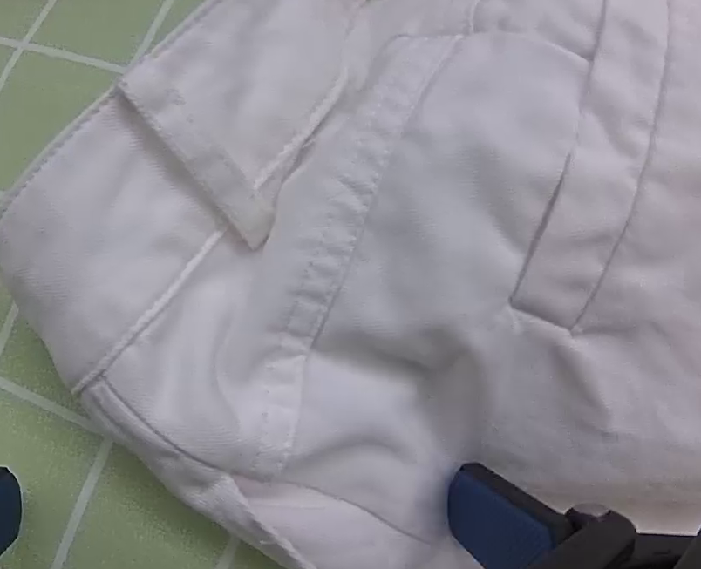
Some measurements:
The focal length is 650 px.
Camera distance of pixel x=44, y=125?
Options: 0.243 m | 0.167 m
0.167 m
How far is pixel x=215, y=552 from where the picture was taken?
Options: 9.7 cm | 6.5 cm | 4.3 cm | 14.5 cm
14.5 cm
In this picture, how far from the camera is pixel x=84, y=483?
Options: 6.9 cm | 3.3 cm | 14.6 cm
14.6 cm
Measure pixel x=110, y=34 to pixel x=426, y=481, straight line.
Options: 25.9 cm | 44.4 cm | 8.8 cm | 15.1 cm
15.1 cm
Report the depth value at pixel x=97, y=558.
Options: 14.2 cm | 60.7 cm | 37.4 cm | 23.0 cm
14.2 cm
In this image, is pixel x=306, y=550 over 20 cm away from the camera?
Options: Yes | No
No
